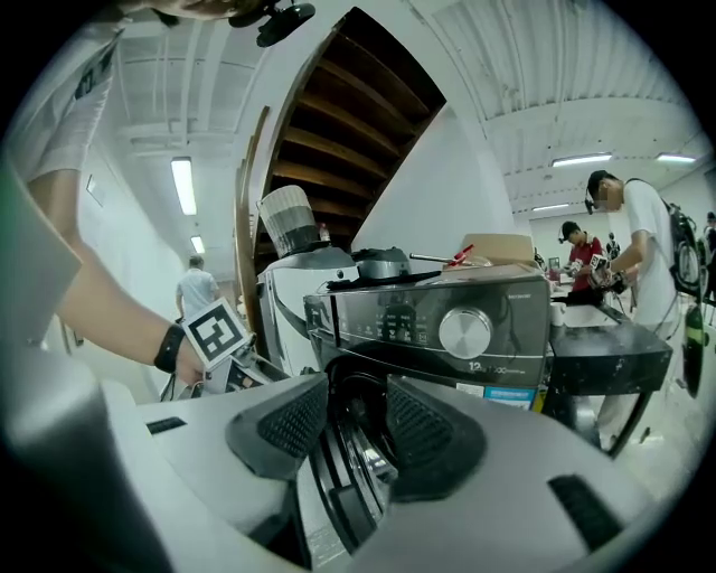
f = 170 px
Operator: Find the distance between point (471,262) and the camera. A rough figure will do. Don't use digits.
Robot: ninety centimetres
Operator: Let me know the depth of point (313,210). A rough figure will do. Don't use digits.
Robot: one hundred fifty-six centimetres
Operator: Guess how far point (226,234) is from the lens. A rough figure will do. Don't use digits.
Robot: three hundred nine centimetres
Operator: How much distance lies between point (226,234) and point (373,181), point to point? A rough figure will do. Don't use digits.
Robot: three hundred thirty-eight centimetres
